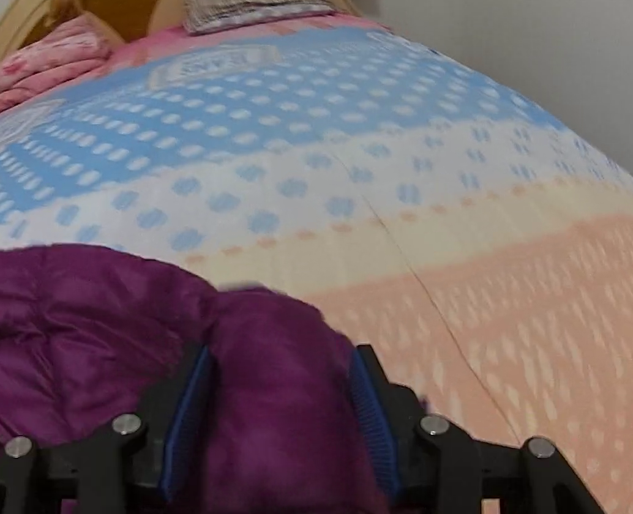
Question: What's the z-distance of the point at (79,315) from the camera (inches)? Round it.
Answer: 4

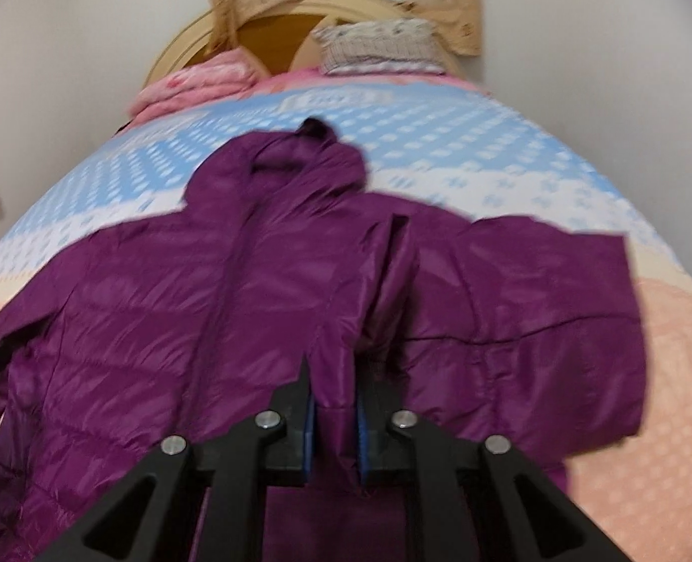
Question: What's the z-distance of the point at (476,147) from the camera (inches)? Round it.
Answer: 18

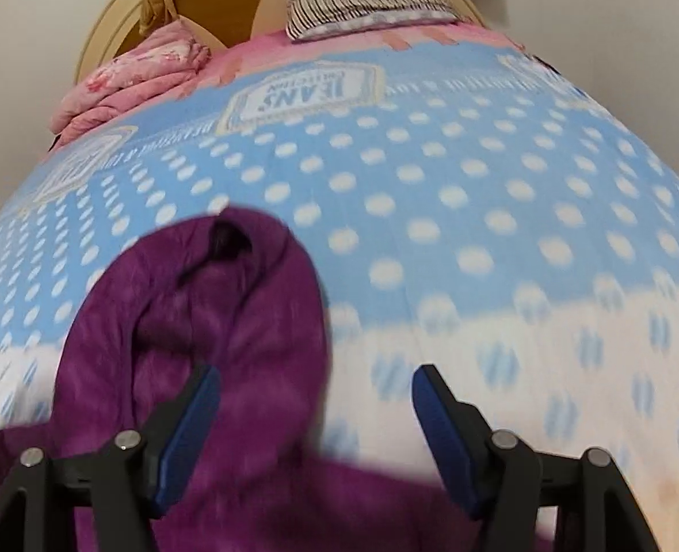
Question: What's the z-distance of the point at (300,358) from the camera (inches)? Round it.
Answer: 9

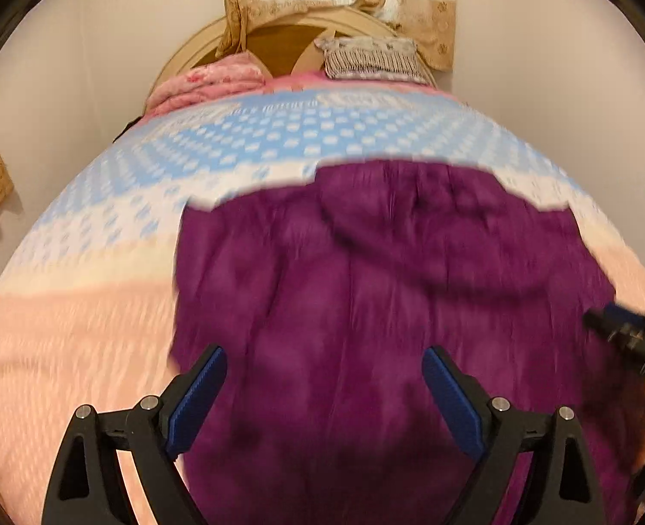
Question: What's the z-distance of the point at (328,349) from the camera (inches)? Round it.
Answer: 6

